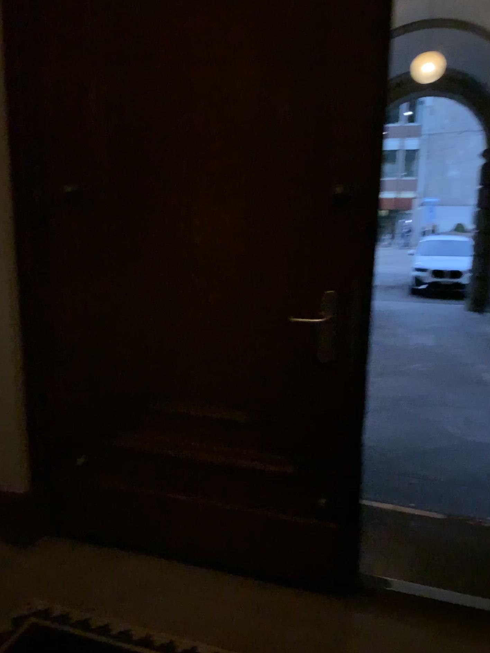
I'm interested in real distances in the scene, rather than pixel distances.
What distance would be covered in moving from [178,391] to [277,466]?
466 mm

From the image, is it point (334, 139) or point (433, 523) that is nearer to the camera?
point (334, 139)

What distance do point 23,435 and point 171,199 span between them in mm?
1169

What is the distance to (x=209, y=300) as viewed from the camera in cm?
200

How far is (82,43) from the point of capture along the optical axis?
1939 millimetres

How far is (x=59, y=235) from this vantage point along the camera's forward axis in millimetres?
2135

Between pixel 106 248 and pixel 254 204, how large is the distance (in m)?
0.61

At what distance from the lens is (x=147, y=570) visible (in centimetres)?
213

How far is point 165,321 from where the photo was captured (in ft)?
6.79

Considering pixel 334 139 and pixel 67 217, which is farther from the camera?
pixel 67 217

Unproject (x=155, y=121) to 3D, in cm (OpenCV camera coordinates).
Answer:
(-32, -72, 193)

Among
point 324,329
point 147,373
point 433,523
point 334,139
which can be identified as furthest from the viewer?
point 433,523

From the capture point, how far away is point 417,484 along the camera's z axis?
4390 mm

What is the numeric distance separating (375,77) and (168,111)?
0.71 meters

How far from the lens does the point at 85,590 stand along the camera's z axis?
2.01 m

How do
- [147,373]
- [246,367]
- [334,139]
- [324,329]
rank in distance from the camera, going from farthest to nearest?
[147,373] > [246,367] > [324,329] > [334,139]

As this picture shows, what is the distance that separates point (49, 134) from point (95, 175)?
9.9 inches

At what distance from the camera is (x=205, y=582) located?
2.07 m

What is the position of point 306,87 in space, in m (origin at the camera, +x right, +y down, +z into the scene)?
(0.19, -0.76, 1.73)

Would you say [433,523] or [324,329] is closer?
[324,329]

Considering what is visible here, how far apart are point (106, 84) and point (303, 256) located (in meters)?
0.94

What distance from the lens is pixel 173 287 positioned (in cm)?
203

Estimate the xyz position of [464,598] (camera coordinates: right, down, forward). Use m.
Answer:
(0.77, 0.96, 1.95)
